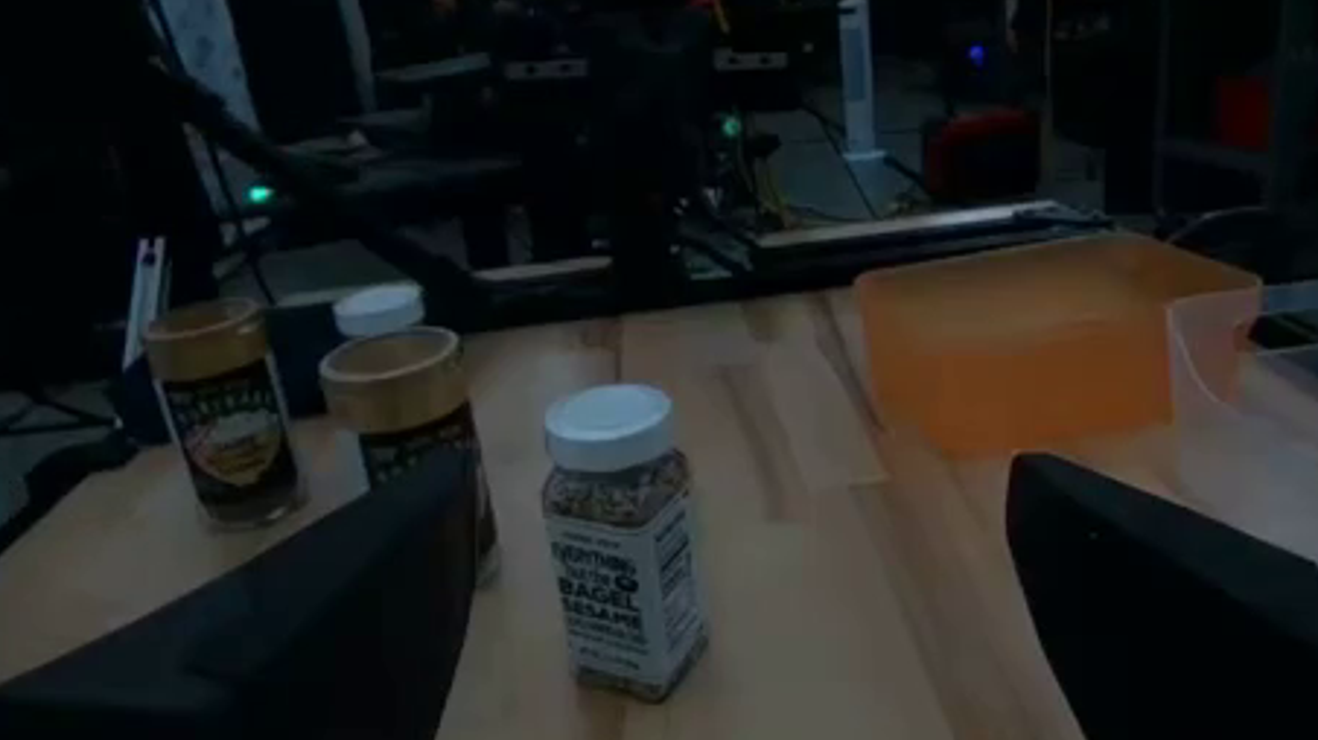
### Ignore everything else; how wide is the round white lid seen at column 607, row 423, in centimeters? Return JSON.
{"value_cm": 4.3}

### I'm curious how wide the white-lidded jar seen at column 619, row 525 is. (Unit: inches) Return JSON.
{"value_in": 1.9}

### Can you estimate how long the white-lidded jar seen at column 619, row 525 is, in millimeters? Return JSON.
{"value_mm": 113}

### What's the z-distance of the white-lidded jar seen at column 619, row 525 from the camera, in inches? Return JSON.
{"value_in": 12.6}

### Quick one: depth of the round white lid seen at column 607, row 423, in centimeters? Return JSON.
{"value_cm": 32.2}

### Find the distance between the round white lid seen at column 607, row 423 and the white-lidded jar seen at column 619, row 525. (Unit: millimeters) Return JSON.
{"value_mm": 35}

